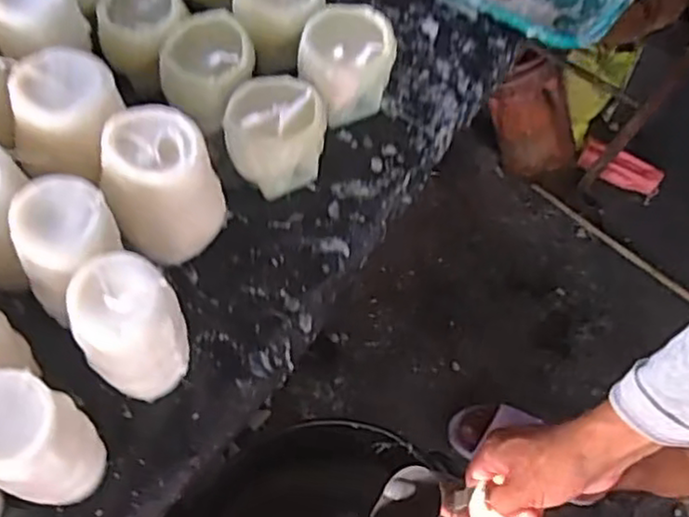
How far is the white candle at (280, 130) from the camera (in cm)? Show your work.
Opposite edges: (274, 75), (274, 200)
True size ≈ 9.7 cm
Apparent size = 200 - 75 = 125 px
Focal length ≈ 680 px
Depth = focal length * true size / apparent size = 680 * 9.7 / 125 = 52.8 cm
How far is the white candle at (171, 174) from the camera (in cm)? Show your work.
Opposite edges: (163, 105), (163, 265)
True size ≈ 11.3 cm
Apparent size = 265 - 105 = 160 px
Depth = focal length * true size / apparent size = 680 * 11.3 / 160 = 48.0 cm
